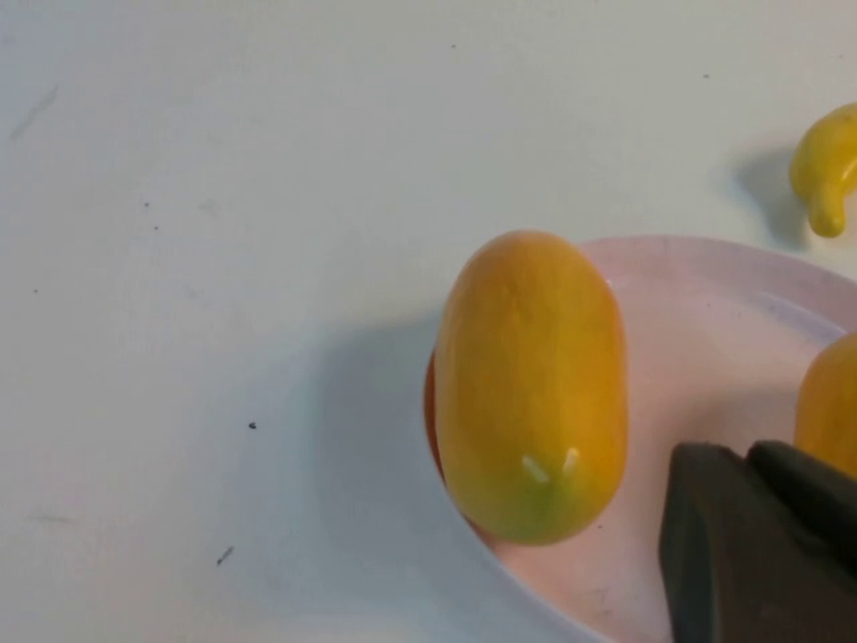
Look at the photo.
How wide must the gripper open to fit around the rim mango at (534, 381)?
(1) 3.7 inches (2) 6.8 inches (3) 2.0 inches (4) 1.1 inches
=> (3) 2.0 inches
How far is the rim mango at (534, 381) from where the picture was taken?
(1) 2.6 inches (2) 13.2 inches (3) 7.7 inches (4) 4.5 inches
=> (3) 7.7 inches
Give me the depth of the pink plate at (710, 347).
(1) 46.1 inches (2) 11.9 inches (3) 23.5 inches (4) 6.1 inches
=> (2) 11.9 inches
